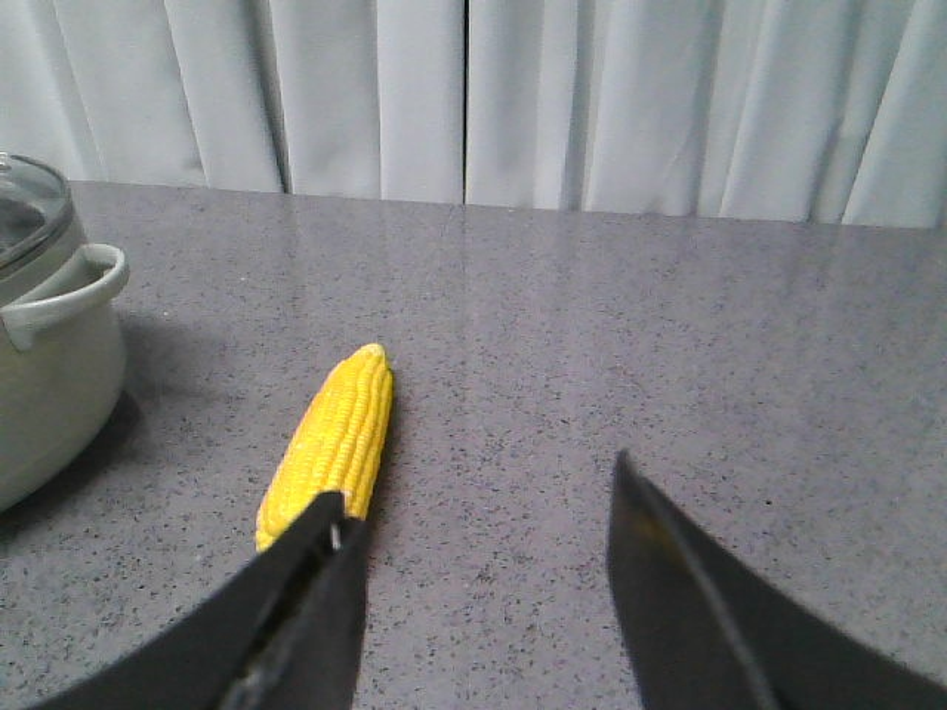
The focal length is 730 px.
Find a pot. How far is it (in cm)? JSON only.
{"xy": [61, 339], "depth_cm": 37.9}
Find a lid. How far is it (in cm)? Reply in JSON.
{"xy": [34, 191], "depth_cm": 43.8}
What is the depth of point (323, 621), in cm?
9.5
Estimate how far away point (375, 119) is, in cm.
76.4
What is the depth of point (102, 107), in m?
0.777
